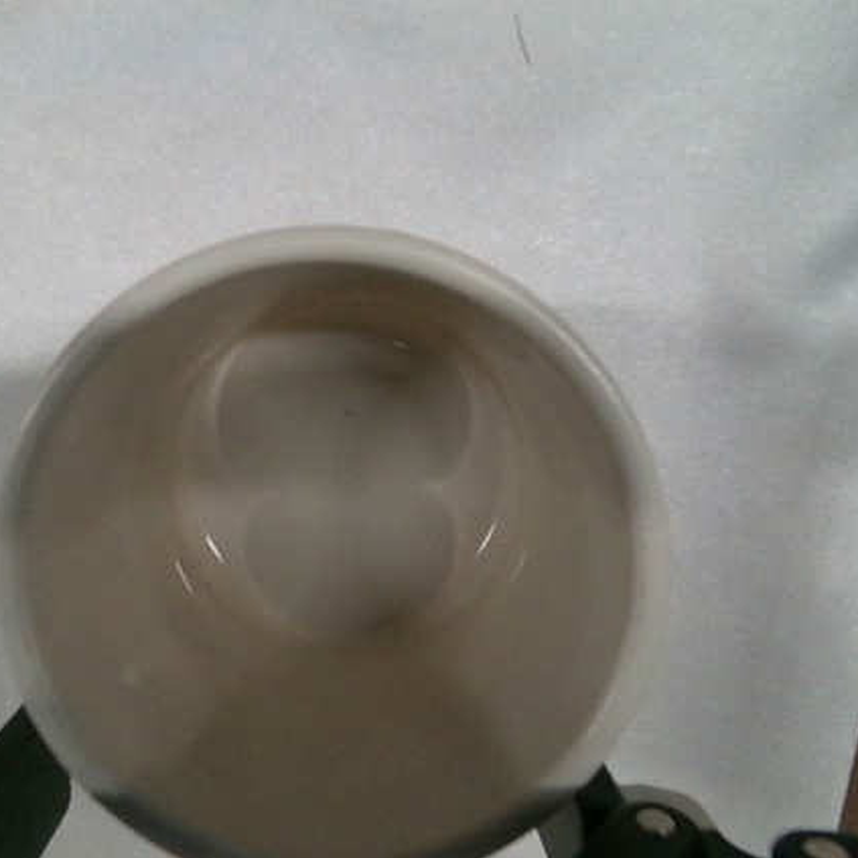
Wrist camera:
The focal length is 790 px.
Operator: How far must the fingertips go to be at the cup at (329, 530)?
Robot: 4.2 centimetres
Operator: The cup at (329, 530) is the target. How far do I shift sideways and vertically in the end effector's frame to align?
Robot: 0.6 centimetres right, 3.1 centimetres up
